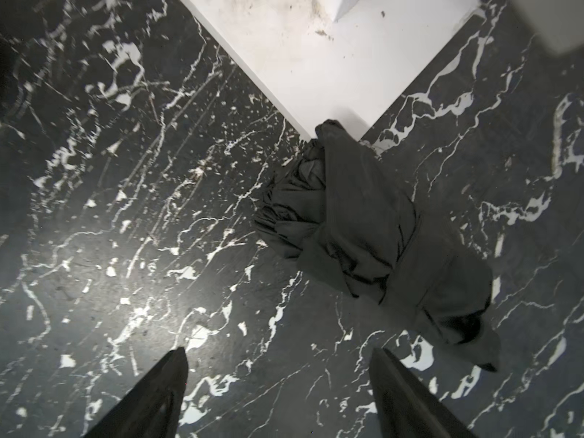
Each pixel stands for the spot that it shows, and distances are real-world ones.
1. Give me the direct distance from the spot at pixel column 83, row 223 to the spot at pixel column 522, row 408.
The distance is about 40.4 cm.
2. Give me the direct distance from the spot at pixel column 93, row 244 to the spot at pixel column 228, row 216.
The distance is about 10.0 cm.
3. Give me the direct distance from the spot at pixel column 468, row 58 to the spot at pixel column 104, row 211.
The distance is about 30.1 cm.
4. what is distance of the spot at pixel column 93, row 244 to the camera
The spot at pixel column 93, row 244 sits about 17.3 cm away.
5. Figure out the depth difference between the spot at pixel column 522, row 408 and the closer spot at pixel column 228, row 216
The gap is 5.1 cm.
